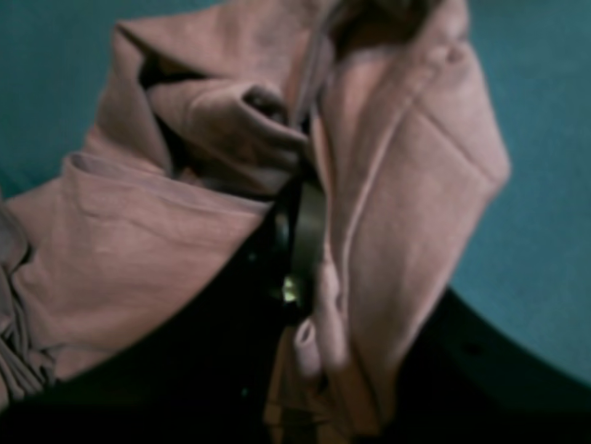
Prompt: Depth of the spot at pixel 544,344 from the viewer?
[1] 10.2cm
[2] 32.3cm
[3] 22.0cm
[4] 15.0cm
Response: 1

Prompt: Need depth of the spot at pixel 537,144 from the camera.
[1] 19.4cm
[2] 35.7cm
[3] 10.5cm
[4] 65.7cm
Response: 3

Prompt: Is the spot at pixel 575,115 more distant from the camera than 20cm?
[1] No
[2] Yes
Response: 1

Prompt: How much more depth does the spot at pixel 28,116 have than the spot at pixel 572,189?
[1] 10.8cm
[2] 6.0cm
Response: 1

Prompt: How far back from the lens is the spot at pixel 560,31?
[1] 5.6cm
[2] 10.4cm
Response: 2

